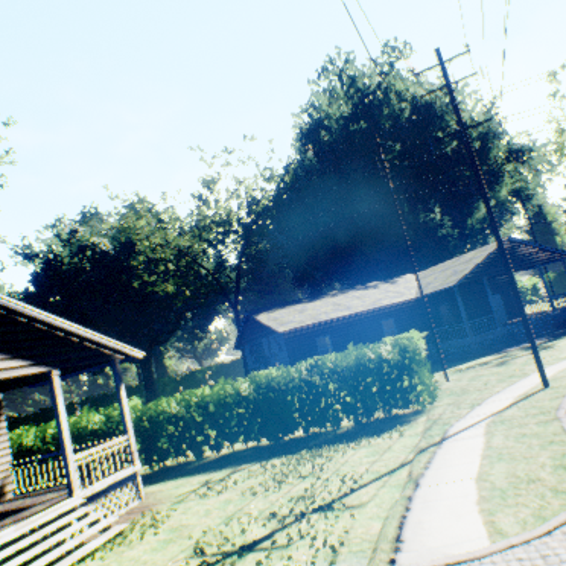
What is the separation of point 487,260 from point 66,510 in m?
26.8

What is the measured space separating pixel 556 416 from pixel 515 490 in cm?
442

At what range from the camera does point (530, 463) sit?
8938 mm

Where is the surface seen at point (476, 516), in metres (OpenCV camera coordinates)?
(3.06, 3.63, 7.47)

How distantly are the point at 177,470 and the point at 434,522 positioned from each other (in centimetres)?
1366

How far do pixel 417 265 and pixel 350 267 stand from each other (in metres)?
9.52

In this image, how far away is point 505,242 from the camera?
31628 mm

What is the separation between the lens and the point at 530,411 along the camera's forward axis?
1248 centimetres

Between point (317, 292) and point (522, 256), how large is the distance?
23850 millimetres

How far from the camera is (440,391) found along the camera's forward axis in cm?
1933

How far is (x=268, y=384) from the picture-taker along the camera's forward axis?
1882 cm

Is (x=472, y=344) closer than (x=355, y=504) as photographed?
No

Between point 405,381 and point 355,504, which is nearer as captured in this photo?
point 355,504

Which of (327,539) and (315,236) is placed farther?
(315,236)

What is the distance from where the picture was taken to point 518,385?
16191 mm

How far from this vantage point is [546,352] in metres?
21.6

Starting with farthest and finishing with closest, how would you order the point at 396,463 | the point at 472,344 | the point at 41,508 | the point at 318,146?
the point at 318,146 > the point at 472,344 > the point at 41,508 > the point at 396,463

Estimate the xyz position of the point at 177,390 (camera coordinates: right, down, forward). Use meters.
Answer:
(-16.50, 17.08, 81.26)

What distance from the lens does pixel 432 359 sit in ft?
109

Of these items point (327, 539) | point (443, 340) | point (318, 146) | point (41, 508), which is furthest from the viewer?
point (318, 146)

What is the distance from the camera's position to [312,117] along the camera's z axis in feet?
196

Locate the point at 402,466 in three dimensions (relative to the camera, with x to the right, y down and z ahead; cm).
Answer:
(289, 432, 1148)

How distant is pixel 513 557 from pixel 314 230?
147 feet
